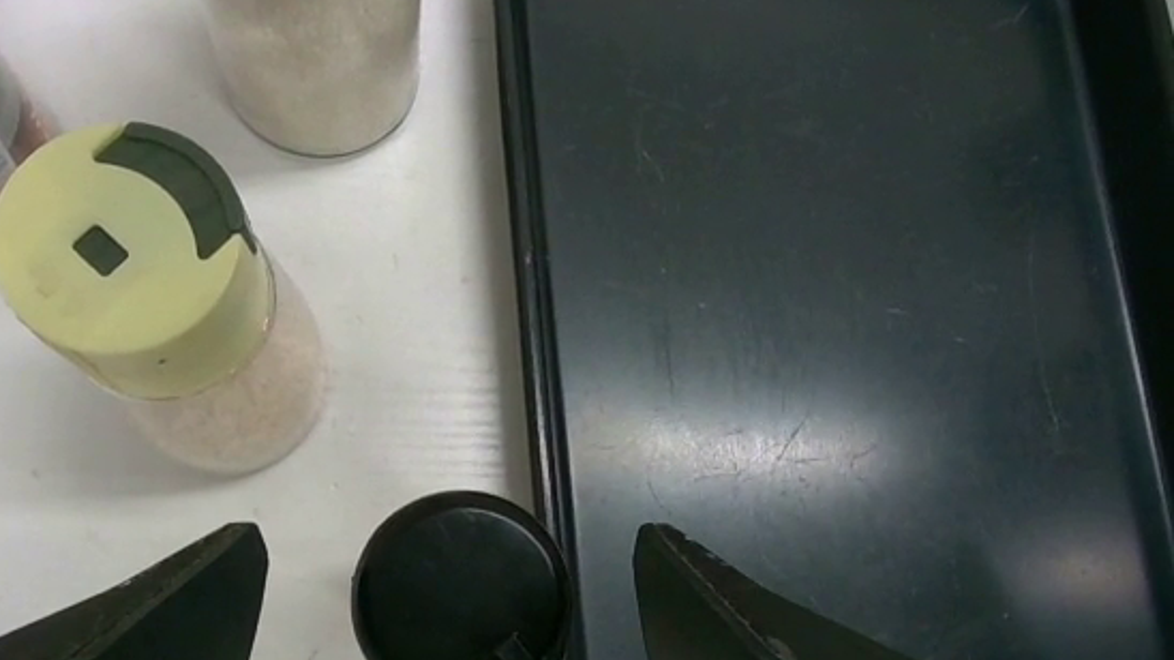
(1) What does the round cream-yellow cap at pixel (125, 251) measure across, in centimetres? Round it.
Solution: Approximately 4 centimetres.
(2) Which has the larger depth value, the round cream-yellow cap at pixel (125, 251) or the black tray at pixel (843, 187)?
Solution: The black tray sits farther back.
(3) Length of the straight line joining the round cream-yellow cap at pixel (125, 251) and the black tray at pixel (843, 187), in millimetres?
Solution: Straight line: 245 millimetres.
